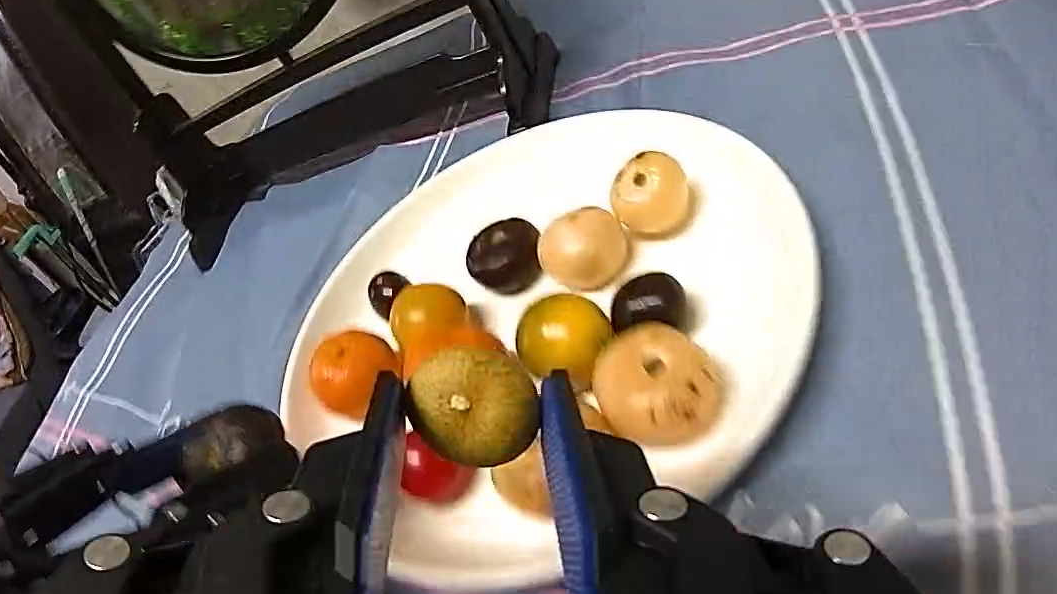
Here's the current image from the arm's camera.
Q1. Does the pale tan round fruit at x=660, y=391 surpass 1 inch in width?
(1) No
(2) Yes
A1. 2

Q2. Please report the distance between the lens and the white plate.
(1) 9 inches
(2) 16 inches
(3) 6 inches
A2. 1

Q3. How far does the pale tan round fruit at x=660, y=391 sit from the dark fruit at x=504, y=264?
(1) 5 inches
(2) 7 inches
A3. 1

